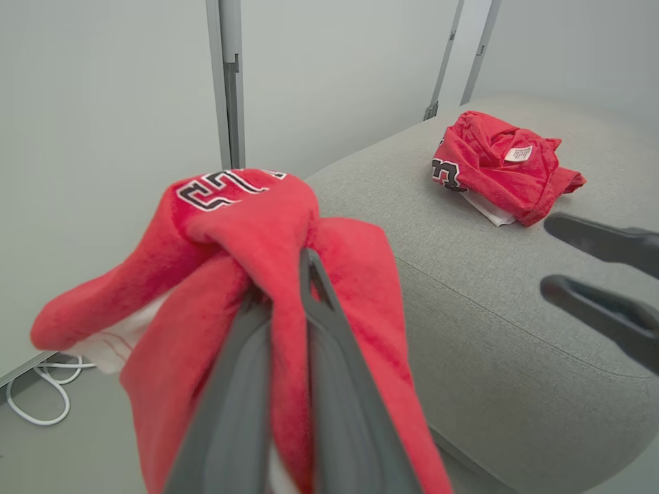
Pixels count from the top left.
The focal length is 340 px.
[INFO] width of the clothing @ [495, 160] in scene (centimetres): 17
[INFO] the clothing @ [495, 160] distance to camera (centimetres): 44
